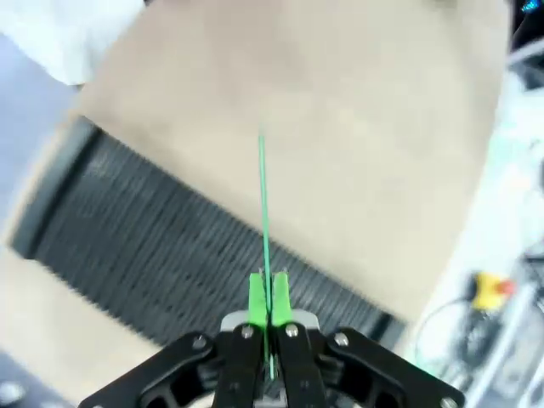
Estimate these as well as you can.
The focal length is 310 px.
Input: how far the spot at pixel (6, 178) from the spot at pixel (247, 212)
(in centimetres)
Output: 132.5 cm
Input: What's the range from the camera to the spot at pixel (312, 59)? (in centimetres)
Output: 39.4 cm
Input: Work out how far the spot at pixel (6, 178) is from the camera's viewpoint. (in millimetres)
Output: 1003 mm
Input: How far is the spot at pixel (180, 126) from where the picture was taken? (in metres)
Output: 0.357 m
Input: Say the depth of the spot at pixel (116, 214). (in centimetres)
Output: 31.6 cm
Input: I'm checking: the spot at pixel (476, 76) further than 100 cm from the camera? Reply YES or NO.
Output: NO
